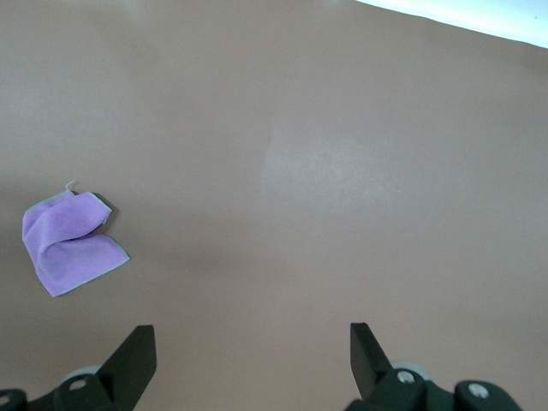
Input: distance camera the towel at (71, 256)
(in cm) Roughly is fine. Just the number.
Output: 60
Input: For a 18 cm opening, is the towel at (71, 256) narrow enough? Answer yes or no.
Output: Yes.
